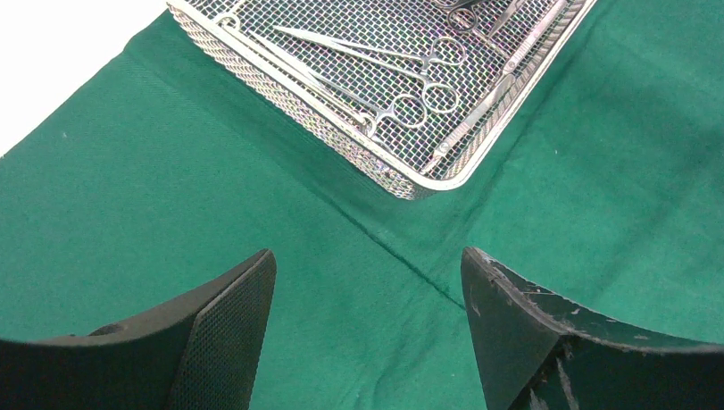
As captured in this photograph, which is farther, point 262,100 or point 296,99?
point 262,100

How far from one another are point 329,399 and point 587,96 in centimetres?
33.5

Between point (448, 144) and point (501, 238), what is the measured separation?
8.6 centimetres

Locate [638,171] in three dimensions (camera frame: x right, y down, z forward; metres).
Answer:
(0.244, -0.029, 0.334)

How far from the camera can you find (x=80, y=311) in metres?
0.259

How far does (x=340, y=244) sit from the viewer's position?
0.949 feet

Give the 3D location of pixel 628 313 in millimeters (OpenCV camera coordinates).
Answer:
(215, 87, 304)

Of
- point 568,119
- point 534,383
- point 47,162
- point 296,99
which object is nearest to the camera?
point 534,383

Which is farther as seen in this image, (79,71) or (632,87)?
(632,87)

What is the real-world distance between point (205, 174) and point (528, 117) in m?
0.270

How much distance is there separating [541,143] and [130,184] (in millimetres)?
328

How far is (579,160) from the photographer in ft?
1.081

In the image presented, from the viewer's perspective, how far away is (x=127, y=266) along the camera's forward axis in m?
0.269

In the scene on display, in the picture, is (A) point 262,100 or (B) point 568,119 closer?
(A) point 262,100

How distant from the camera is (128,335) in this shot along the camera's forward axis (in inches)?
2.65

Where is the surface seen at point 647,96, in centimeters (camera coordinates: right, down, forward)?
(26.7, -10.1, 35.3)

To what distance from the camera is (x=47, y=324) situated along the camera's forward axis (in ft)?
0.837

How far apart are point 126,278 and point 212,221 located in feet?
0.224

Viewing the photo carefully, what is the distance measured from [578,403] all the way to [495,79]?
315mm

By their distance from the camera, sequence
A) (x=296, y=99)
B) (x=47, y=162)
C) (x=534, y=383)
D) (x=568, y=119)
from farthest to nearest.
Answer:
1. (x=568, y=119)
2. (x=47, y=162)
3. (x=296, y=99)
4. (x=534, y=383)

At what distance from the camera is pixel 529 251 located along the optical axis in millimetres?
306

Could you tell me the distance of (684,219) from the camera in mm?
328

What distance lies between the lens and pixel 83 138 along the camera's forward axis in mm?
286
